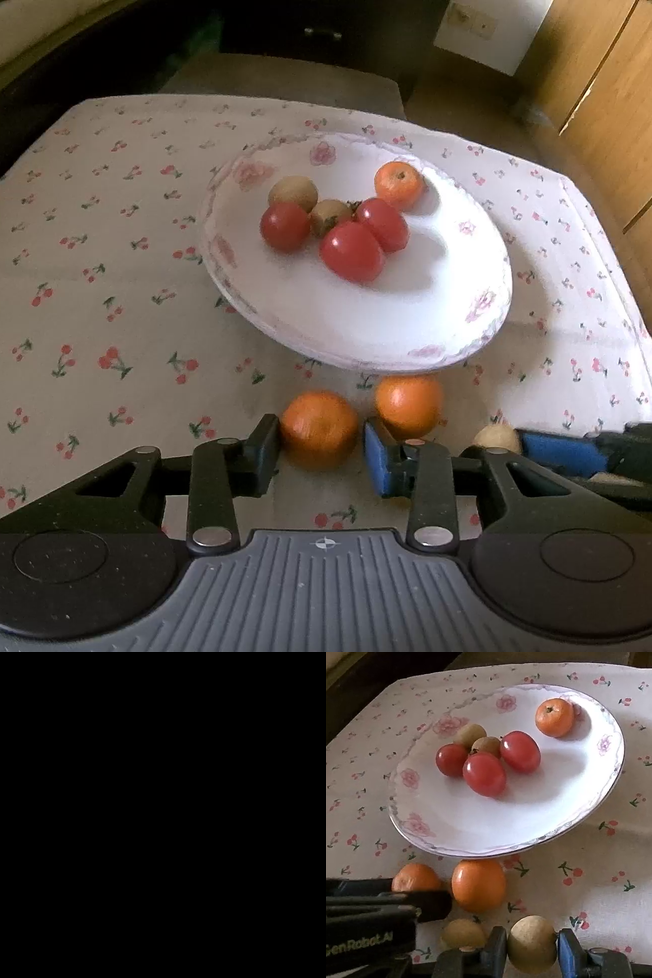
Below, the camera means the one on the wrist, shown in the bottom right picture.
[request] Of the white flowered plate at (460, 827) and the brown kiwi at (532, 945), which one is farther from the camera?
[reply] white flowered plate
[request] Range to pixel (472, 967)? Give it in centimeters. No need to be exact. Leave out the unit.
[reply] 9
[request] Pixel (411, 752) and pixel (590, 824): which one is nearer to the camera?
[reply] pixel (590, 824)
[request] Quick one: how much further out is pixel (456, 772) than pixel (594, 857)? Give it in centimeters. No need to be exact. Leave out the unit.
[reply] 7
[request] How far from the camera would you say pixel (590, 686) is? Give it in centimeters. No need to be exact. Leave out the unit.
[reply] 31
[request] need distance the brown kiwi at (532, 945) to the white flowered plate at (460, 827)
Give it in centimeters. No need to be exact. Leave out the unit.
[reply] 13
[request] Say the depth of pixel (592, 758). Give it in centimeters. No need to be exact. Leave out the unit.
[reply] 23
